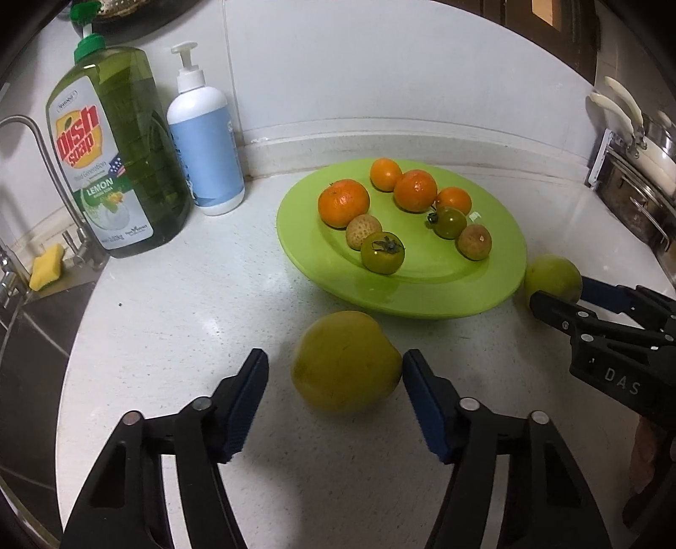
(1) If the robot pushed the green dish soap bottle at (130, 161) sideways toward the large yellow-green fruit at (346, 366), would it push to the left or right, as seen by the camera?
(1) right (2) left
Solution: 1
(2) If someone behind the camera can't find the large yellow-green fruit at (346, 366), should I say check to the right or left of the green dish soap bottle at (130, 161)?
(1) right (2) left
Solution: 1
